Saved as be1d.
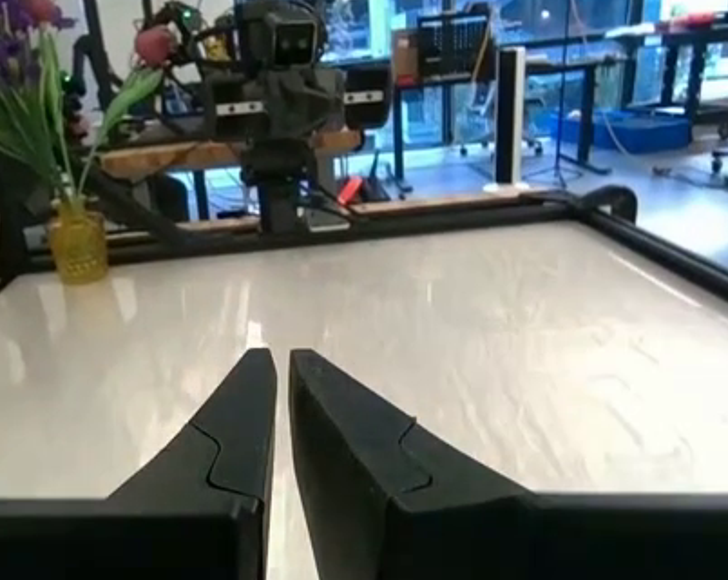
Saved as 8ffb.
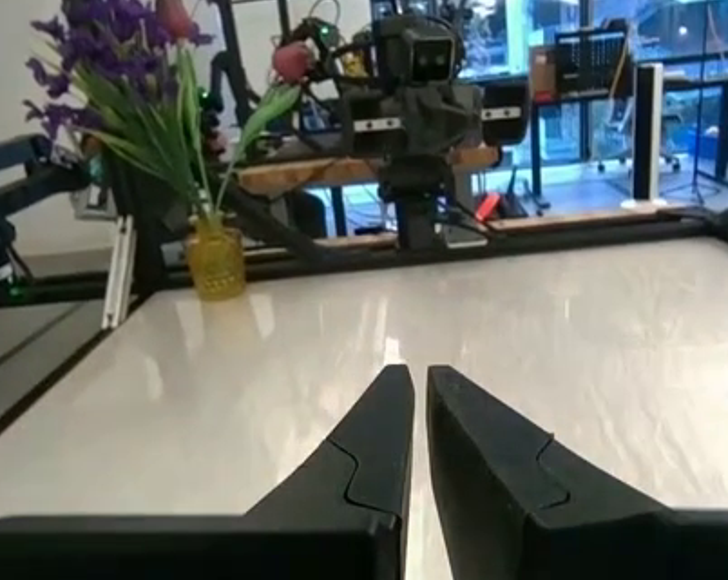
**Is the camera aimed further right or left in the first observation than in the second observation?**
Right.

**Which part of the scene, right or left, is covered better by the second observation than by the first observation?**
Left.

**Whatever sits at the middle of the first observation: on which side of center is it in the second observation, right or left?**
Right.

